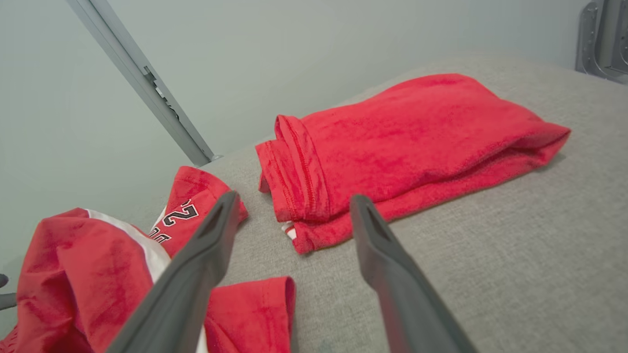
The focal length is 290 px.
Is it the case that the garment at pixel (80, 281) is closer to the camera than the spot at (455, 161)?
Yes
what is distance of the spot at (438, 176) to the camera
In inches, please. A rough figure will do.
8 inches, roughly.
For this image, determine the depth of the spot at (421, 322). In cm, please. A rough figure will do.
That's 6 centimeters.
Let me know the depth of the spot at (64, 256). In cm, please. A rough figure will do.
Roughly 18 centimeters from the viewpoint.
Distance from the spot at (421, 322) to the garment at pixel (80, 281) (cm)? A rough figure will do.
Roughly 20 centimeters in a straight line.
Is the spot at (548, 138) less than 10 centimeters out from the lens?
No
